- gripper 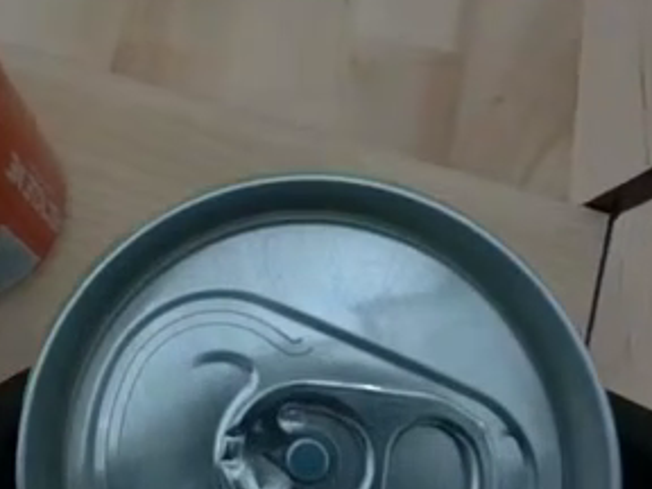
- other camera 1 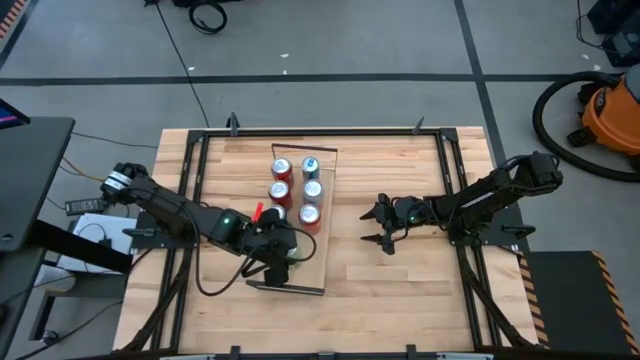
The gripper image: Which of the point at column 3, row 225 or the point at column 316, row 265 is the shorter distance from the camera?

point at column 316, row 265

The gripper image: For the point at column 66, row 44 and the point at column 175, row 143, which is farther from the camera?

point at column 66, row 44

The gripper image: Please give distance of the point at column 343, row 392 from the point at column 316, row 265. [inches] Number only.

0.6

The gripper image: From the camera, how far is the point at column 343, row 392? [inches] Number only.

3.1

